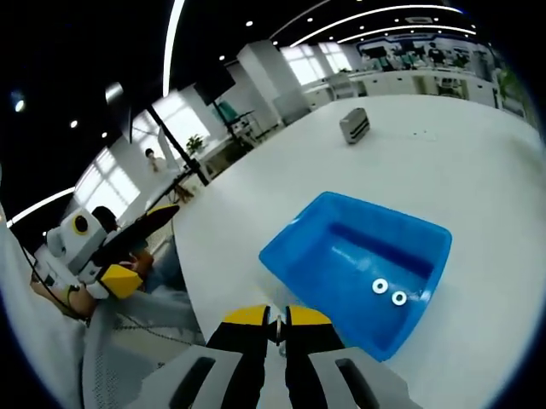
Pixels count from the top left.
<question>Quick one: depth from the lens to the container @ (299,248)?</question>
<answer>It's 22.2 cm away.</answer>
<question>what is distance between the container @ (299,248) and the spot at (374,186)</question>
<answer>16.6 cm or so.</answer>
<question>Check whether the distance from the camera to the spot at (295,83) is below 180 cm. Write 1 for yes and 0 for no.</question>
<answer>0</answer>
